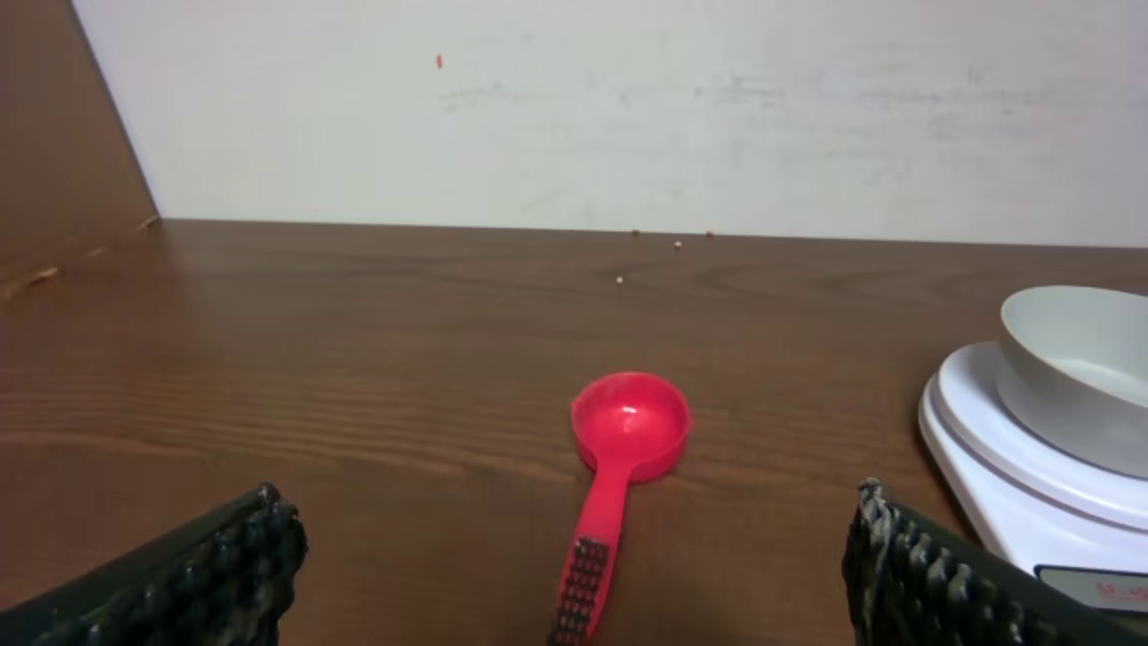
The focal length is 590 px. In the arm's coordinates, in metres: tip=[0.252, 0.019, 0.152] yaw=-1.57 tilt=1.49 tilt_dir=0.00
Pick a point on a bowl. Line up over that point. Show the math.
Bowl: pixel (1073, 343)
Where the gripper would land: below the image
Error right in the image ≈ 0.286 m
Error up in the image ≈ 0.217 m
Image right, in the arm's axes = (cos(yaw), sin(yaw)) = (cos(-1.57), sin(-1.57)) = (0.001, -1.000)
Image up, in the arm's axes = (-sin(yaw), cos(yaw)) = (1.000, 0.001)
Move = error right · image right + error up · image up = 0.286 · (0.001, -1.000) + 0.217 · (1.000, 0.001) = (0.217, -0.286) m
New position = tip + move = (0.252, 0.019) + (0.217, -0.286) = (0.469, -0.267) m
Distance to move = √(0.217² + (-0.286)²) = 0.359 m
Already lined up (within 0.02 m)? 0.359 ≥ 0.02, so no
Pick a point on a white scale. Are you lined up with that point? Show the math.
White scale: pixel (1053, 510)
Where the gripper would land: below the image
Error right in the image ≈ 0.224 m
Error up in the image ≈ 0.124 m
Image right, in the arm's axes = (cos(yaw), sin(yaw)) = (cos(-1.57), sin(-1.57)) = (0.001, -1.000)
Image up, in the arm's axes = (-sin(yaw), cos(yaw)) = (1.000, 0.001)
Move = error right · image right + error up · image up = 0.224 · (0.001, -1.000) + 0.124 · (1.000, 0.001) = (0.124, -0.224) m
New position = tip + move = (0.252, 0.019) + (0.124, -0.224) = (0.376, -0.205) m
Distance to move = √(0.124² + (-0.224)²) = 0.256 m
Lined up (within 0.02 m)? 0.256 ≥ 0.02, so no
